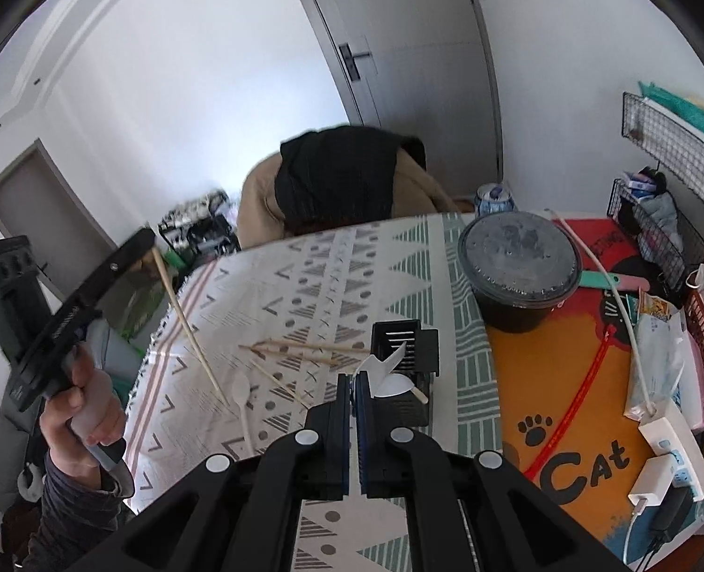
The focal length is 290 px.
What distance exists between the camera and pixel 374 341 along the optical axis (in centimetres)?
26.9

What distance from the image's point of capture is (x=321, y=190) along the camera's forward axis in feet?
2.018

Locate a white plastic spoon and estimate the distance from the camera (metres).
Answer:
(386, 374), 0.220 metres

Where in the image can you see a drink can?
(494, 198)

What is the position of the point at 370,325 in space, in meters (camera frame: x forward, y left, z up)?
(0.422, -0.027, -0.057)

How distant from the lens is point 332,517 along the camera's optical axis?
0.254 m

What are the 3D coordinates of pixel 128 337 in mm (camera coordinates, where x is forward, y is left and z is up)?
(1994, 2026, -423)

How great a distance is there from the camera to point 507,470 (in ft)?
0.192

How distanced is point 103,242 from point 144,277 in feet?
1.979

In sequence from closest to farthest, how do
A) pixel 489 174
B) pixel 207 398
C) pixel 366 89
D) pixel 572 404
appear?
pixel 572 404 → pixel 207 398 → pixel 366 89 → pixel 489 174

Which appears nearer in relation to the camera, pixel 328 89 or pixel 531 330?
pixel 531 330

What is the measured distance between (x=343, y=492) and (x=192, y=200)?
2.359m

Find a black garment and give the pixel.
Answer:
[339, 182]

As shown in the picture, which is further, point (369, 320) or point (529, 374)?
point (369, 320)

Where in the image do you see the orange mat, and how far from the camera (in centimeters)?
(559, 407), 26.6 centimeters

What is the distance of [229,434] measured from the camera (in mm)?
365

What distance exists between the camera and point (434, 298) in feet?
1.376

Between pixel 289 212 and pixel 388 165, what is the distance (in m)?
0.253

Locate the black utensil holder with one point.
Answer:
[407,336]

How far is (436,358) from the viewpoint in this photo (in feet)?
0.760

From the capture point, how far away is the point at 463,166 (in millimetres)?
1632

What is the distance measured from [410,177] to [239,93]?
57.15 inches

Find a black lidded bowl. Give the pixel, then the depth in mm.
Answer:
(519, 266), 297 mm
